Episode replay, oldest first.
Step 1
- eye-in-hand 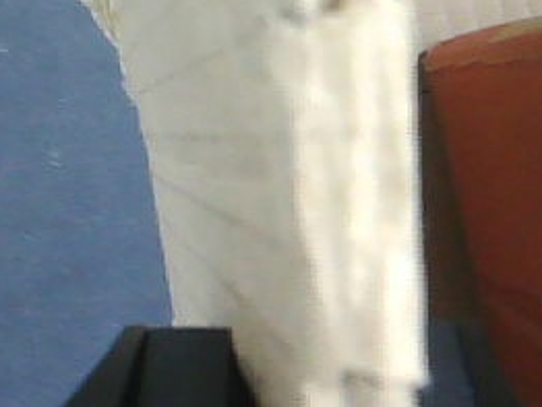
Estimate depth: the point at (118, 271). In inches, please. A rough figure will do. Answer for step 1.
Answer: 19 in
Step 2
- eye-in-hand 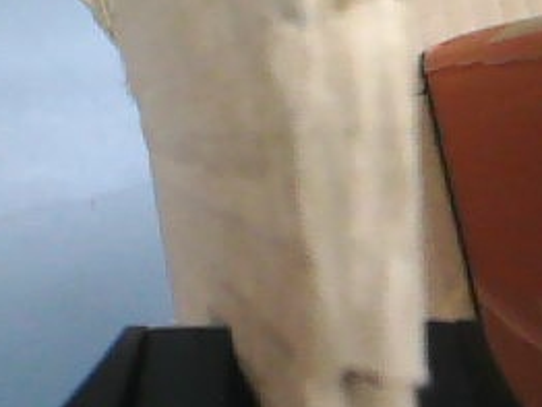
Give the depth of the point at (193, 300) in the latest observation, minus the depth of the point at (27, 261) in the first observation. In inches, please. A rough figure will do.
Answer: -14 in
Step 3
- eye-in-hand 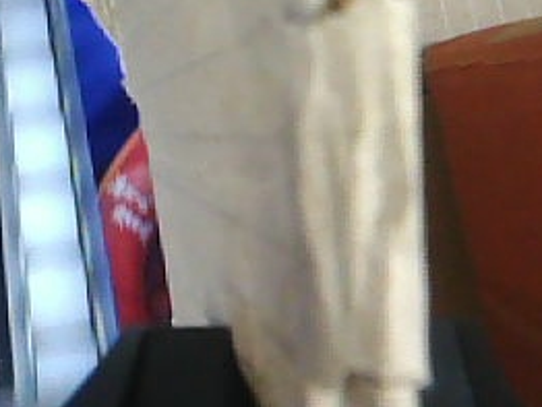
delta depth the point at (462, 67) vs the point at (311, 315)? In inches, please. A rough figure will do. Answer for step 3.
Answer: 7 in
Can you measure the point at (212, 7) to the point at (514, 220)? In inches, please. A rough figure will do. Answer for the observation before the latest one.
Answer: 5 in
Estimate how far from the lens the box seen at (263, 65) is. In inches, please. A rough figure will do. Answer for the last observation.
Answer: 3 in
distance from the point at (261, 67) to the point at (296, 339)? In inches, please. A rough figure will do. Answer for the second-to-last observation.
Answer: 1 in
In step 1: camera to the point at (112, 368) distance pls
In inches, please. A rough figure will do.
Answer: 4 in
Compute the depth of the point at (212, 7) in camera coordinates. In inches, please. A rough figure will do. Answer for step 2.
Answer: 4 in
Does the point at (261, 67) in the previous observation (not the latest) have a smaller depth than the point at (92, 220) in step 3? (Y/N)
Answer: Y
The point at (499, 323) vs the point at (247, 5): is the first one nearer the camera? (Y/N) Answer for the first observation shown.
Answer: N
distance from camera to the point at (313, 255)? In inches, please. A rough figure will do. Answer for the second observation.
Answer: 3 in
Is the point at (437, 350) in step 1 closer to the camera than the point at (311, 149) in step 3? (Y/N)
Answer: N
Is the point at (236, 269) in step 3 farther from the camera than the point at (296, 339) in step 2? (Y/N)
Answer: Y
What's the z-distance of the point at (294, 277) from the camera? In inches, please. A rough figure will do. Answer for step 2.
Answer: 3 in
